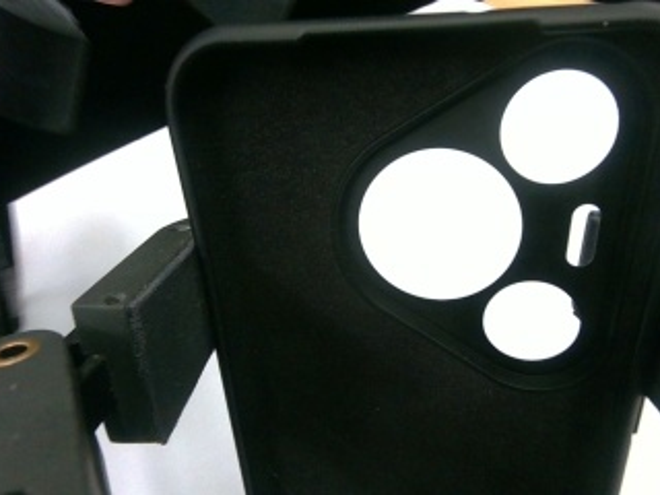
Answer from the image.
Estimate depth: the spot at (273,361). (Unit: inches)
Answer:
It's about 3.2 in away.
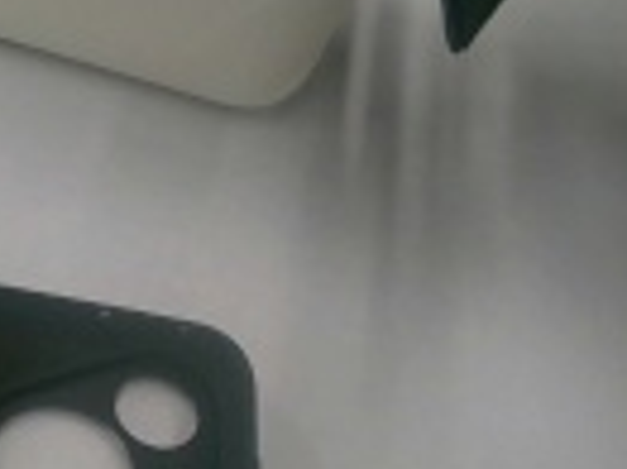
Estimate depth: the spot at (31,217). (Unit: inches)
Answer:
It's about 9.1 in away.
